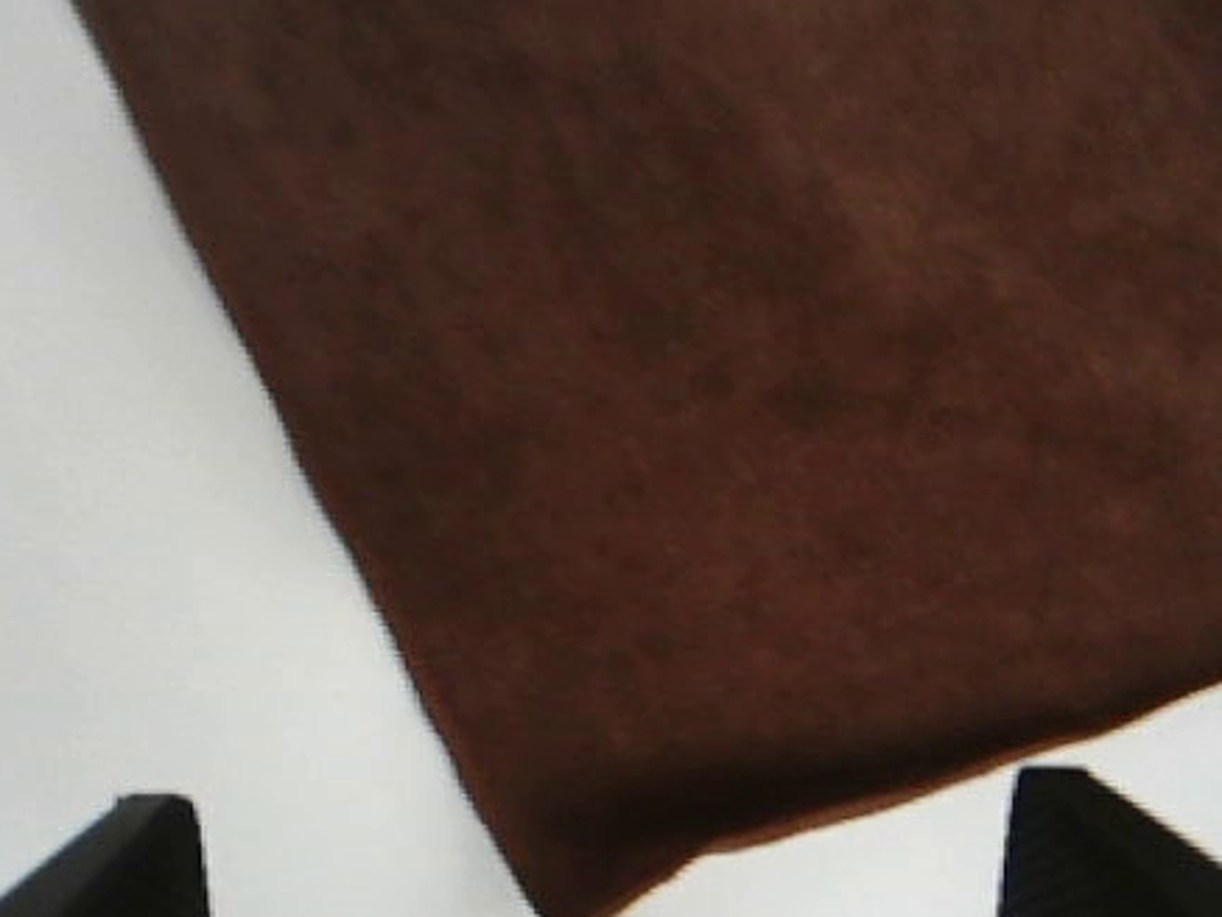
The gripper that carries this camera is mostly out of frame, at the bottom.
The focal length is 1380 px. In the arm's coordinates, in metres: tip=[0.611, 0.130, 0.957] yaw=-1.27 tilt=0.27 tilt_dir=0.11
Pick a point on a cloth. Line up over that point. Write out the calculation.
Cloth: at (848, 353)
Where the gripper would land: (525, 556)
Gap right in the picture ≈ 0.080 m
Gap up in the picture ≈ 0.052 m
Picture right, in the arm's axes = (cos(yaw), sin(yaw)) = (cos(-1.27), sin(-1.27)) = (0.296, -0.955)
Picture up, in the arm's axes = (-sin(yaw), cos(yaw)) = (0.955, 0.296)
Move = gap right * picture right + gap up * picture up = 0.080 * (0.296, -0.955) + 0.052 * (0.955, 0.296) = (0.073, -0.061) m
Target = tip + move = (0.611, 0.130) + (0.073, -0.061) = (0.684, 0.069) m
Length of the move = sqrt(0.073^2 + (-0.061)^2) = 0.095 m
Lined up before the move (within 0.02 m)? 0.095 >= 0.02, so no
